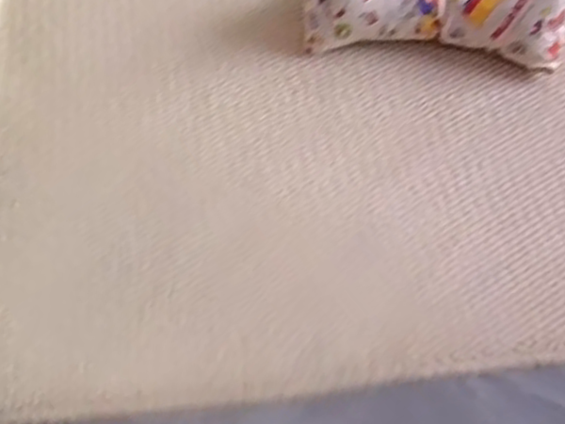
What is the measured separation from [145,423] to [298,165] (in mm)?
329

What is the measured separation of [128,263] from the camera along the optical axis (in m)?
0.757

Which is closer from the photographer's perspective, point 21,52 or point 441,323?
point 441,323

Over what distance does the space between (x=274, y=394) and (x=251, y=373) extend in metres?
0.032

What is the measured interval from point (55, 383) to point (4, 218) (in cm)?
19.9

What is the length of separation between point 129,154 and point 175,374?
261 mm

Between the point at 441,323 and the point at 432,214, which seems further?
the point at 432,214

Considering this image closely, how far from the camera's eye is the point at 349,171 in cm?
81.6

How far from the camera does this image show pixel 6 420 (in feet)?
2.155

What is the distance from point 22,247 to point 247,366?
0.896 ft

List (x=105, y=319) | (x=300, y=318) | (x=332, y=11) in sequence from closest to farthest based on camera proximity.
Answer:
(x=300, y=318), (x=105, y=319), (x=332, y=11)

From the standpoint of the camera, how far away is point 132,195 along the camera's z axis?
0.787m

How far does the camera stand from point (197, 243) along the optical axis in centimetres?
72.3

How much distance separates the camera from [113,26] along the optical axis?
924 mm

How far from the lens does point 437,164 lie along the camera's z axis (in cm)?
82.4

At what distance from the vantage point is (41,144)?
817mm

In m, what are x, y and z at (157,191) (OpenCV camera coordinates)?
(-0.138, -0.021, 0.783)

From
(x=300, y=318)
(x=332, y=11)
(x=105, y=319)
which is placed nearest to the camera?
(x=300, y=318)

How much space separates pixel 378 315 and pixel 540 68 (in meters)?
0.401

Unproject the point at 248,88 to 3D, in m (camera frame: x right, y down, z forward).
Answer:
(-0.042, -0.151, 0.870)

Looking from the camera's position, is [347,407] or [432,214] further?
[432,214]

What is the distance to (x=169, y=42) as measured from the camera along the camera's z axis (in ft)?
2.973

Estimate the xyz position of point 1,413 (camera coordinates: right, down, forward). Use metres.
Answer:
(-0.264, 0.189, 0.660)
